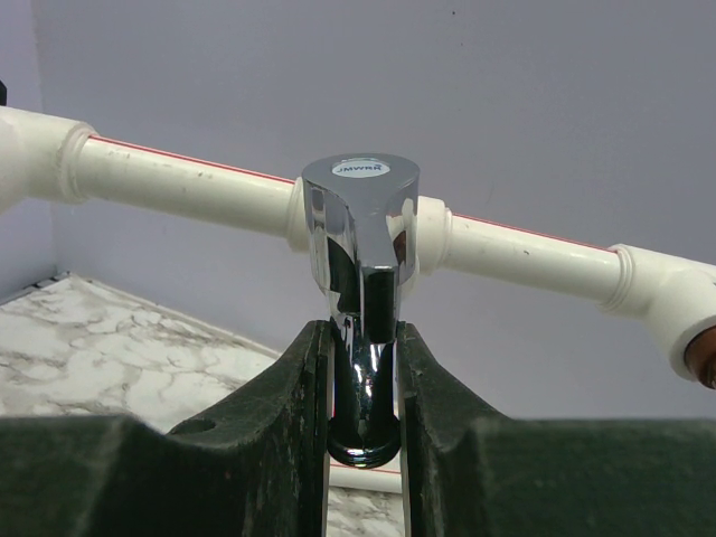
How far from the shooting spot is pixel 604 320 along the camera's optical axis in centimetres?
55.3

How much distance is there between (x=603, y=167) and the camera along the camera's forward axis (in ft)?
1.613

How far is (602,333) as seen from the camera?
560 millimetres

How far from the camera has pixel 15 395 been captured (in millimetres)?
572

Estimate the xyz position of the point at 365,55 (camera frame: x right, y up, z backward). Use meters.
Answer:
(0.009, 0.236, -0.538)

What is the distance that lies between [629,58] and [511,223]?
0.650 feet

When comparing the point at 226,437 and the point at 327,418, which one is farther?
the point at 327,418

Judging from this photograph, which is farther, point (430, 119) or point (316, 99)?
point (316, 99)

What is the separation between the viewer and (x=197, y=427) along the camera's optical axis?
7.2 cm

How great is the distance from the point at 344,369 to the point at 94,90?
0.729m

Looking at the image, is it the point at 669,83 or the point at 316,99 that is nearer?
the point at 669,83

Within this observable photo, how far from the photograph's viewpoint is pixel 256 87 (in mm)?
601

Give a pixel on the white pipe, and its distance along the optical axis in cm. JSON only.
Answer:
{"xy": [533, 239], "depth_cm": 20.6}

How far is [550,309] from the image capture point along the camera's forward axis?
572 millimetres

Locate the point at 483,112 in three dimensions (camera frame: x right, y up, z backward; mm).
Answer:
(136, 167, -514)

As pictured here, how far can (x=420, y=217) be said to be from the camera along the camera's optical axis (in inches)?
7.61

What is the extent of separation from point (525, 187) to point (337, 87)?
0.798 ft

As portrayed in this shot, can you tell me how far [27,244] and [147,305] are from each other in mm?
215
